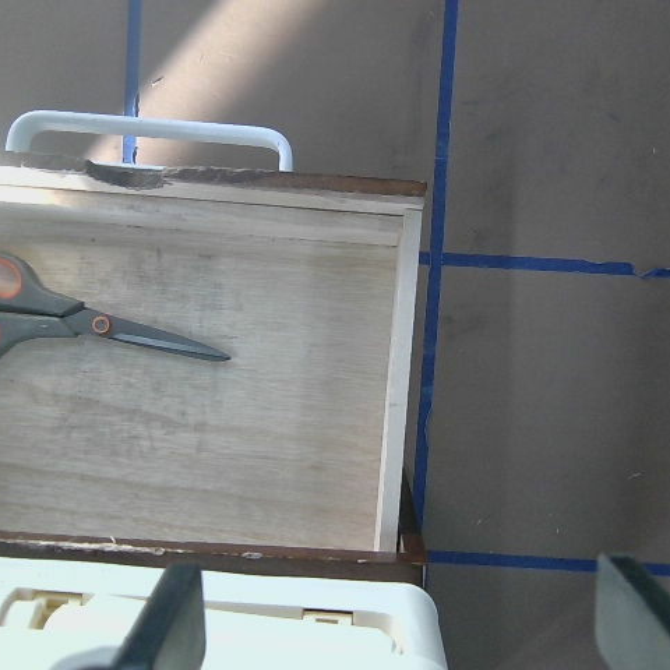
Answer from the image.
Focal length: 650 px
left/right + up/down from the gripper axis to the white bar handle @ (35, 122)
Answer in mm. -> 192 mm to the left; 158 mm up.
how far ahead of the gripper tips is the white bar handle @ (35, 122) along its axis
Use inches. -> 8.8 in.
